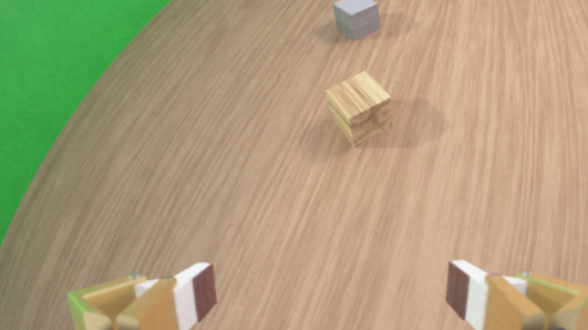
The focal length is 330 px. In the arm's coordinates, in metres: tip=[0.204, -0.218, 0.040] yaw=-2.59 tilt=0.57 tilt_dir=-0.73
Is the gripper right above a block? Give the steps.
Block: pixel (357, 16)
Where the gripper would land: (360, 315)
Gap right in the picture ≈ 0.019 m
Gap up in the picture ≈ 0.359 m
Picture right, in the arm's axes = (cos(yaw), sin(yaw)) = (cos(-2.59), sin(-2.59)) = (-0.852, -0.524)
Picture up, in the arm's axes = (-sin(yaw), cos(yaw)) = (0.524, -0.852)
Move = gap right × picture right + gap up × picture up = 0.019 × (-0.852, -0.524) + 0.359 × (0.524, -0.852) = (0.172, -0.316) m
Goal = tip + move = (0.204, -0.218) + (0.172, -0.316) = (0.376, -0.534) m
Distance to move = √(0.172² + (-0.316)²) = 0.360 m
Lined up (within 0.02 m)? 0.360 ≥ 0.02, so no
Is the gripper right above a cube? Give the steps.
Cube: pixel (360, 107)
Where the gripper would land: (360, 315)
Gap right in the picture ≈ 0.013 m
Gap up in the picture ≈ 0.183 m
Picture right, in the arm's axes = (cos(yaw), sin(yaw)) = (cos(-2.59), sin(-2.59)) = (-0.852, -0.524)
Picture up, in the arm's axes = (-sin(yaw), cos(yaw)) = (0.524, -0.852)
Move = gap right × picture right + gap up × picture up = 0.013 × (-0.852, -0.524) + 0.183 × (0.524, -0.852) = (0.085, -0.163) m
Goal = tip + move = (0.204, -0.218) + (0.085, -0.163) = (0.289, -0.381) m
Distance to move = √(0.085² + (-0.163)²) = 0.184 m
Lined up (within 0.02 m)? 0.184 ≥ 0.02, so no
